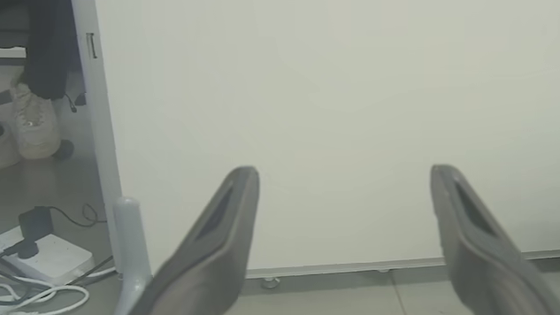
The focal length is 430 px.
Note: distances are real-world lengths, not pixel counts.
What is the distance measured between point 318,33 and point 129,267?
0.519m

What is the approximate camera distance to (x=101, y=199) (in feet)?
4.139

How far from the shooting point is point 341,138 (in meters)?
0.729

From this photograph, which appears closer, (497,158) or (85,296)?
(497,158)

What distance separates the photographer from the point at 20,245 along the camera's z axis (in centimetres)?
98.1

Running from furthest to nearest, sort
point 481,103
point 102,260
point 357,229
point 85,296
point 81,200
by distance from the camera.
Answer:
point 81,200 > point 102,260 > point 85,296 > point 357,229 > point 481,103

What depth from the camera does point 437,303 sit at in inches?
33.47

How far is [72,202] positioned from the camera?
1260 mm

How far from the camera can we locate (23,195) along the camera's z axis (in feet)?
4.272

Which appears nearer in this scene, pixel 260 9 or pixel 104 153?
pixel 260 9

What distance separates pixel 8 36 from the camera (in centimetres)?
138.2

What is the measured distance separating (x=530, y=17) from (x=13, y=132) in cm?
147.0

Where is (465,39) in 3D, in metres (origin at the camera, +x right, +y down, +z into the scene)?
(0.301, -0.193, 0.660)

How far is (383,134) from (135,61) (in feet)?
1.321

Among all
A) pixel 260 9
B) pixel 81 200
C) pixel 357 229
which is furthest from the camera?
pixel 81 200

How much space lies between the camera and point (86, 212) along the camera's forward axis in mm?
1206

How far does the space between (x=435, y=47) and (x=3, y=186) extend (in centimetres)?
125.3

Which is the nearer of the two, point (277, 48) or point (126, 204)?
point (277, 48)

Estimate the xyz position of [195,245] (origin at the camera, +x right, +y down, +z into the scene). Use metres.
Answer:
(-0.016, 0.017, 0.090)

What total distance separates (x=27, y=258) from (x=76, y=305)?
0.185 metres

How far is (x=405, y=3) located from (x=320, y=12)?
13.2 centimetres

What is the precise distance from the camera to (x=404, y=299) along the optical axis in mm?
865

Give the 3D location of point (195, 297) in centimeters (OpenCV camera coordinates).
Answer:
(-1.4, 2.4, 7.9)
